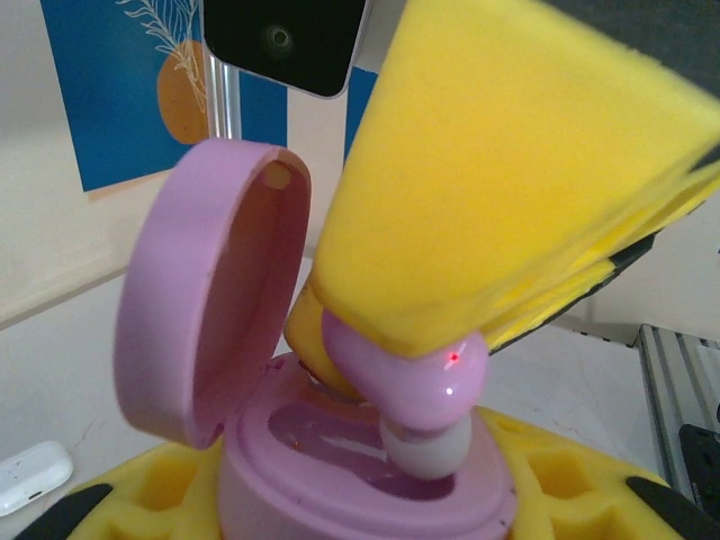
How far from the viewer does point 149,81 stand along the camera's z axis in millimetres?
647

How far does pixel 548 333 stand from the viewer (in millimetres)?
596

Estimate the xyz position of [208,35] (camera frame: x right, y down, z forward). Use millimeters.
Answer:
(-41, -63, 118)

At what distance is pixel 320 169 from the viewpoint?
0.764 metres

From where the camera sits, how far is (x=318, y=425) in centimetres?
6.3

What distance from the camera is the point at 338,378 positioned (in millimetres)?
54

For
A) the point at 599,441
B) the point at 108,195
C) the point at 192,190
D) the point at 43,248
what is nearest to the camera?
the point at 192,190

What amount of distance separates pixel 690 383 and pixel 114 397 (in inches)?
25.31

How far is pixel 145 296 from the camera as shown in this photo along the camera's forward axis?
45 mm

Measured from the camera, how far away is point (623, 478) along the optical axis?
0.064 metres

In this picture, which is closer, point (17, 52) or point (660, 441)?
point (660, 441)

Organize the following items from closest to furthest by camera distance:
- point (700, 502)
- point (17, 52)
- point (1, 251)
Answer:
point (700, 502), point (17, 52), point (1, 251)

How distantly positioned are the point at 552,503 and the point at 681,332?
706 mm

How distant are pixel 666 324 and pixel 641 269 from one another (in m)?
0.092

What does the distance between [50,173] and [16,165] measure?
39mm

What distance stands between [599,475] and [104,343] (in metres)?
0.560

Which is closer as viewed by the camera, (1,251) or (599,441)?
(599,441)

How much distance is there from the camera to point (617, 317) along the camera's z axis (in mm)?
647

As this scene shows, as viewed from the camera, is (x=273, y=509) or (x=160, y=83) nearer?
(x=273, y=509)

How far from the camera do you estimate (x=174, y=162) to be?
0.732m

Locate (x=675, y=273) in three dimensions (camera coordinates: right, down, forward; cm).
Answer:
(42.6, 0.6, 59.2)

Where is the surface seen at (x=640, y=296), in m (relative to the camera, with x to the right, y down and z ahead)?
(0.397, 0.038, 0.621)

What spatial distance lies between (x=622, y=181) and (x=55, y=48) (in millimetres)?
666
